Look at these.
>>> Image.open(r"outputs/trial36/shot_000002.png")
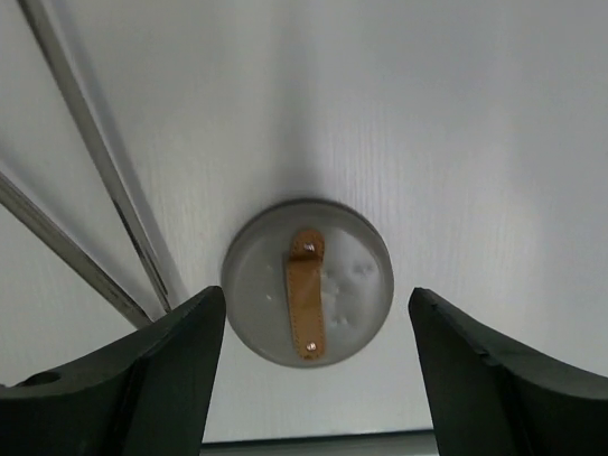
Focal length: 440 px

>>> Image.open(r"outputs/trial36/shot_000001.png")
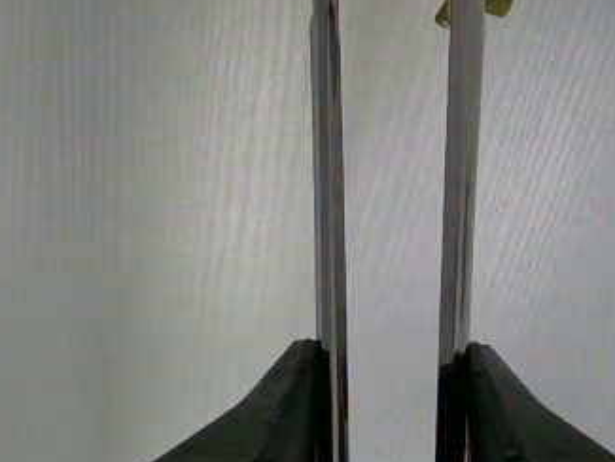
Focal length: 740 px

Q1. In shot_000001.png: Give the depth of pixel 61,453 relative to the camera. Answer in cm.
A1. Somewhere near 35.0 centimetres.

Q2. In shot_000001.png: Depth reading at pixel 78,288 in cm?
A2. It's 31.1 centimetres away.

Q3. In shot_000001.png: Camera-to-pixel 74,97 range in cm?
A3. Depth: 27.7 centimetres.

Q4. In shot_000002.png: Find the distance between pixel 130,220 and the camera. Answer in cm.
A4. Around 26.6 centimetres.

